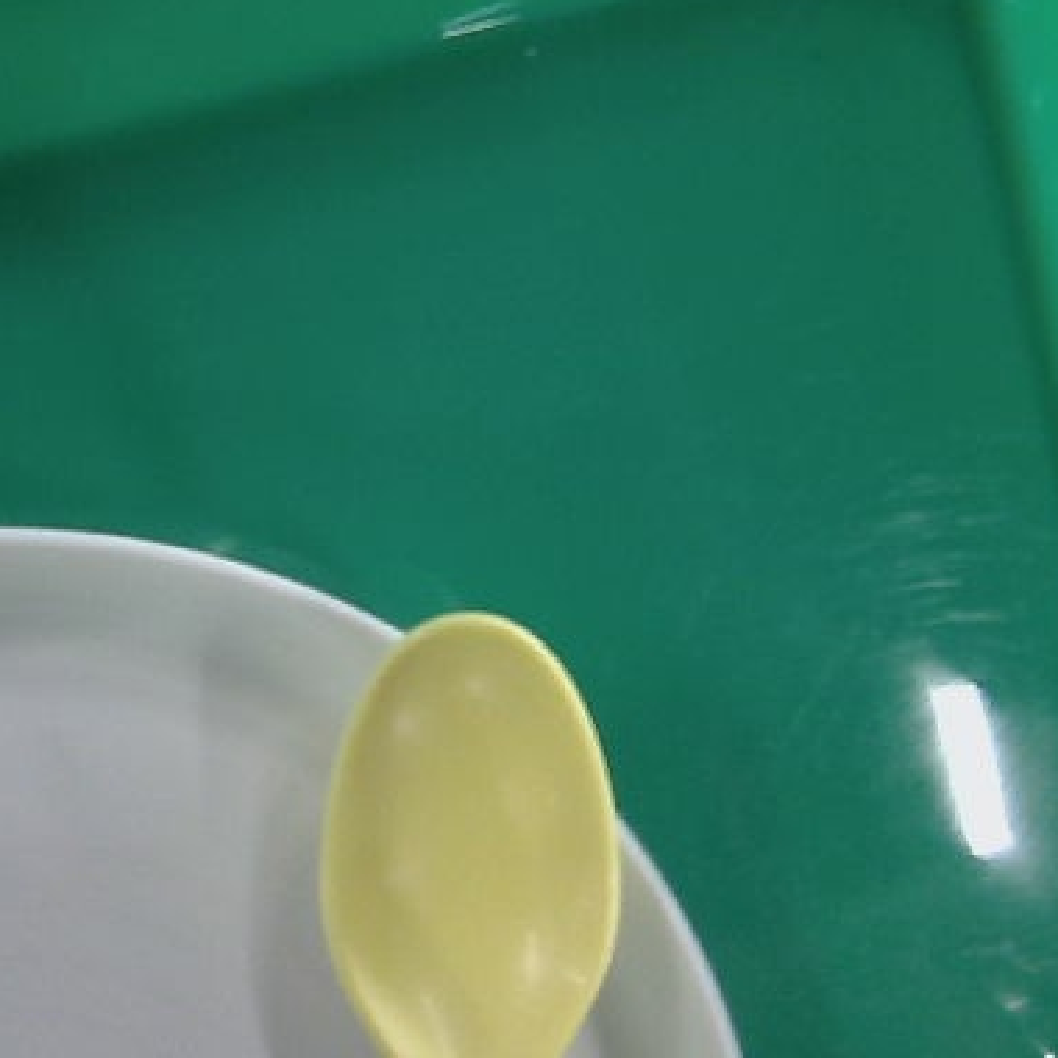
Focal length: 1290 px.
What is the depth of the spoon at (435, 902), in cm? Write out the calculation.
Physical size ≈ 3.2 cm
Opposite edges: (324, 902), (616, 902)
Size in the image = 616 - 324 = 292 px
Depth = focal length * physical size / size in the image = 1290 * 3.2 / 292 = 14.1 cm
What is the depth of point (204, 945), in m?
0.17
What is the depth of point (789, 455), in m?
0.17
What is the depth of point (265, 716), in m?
0.16
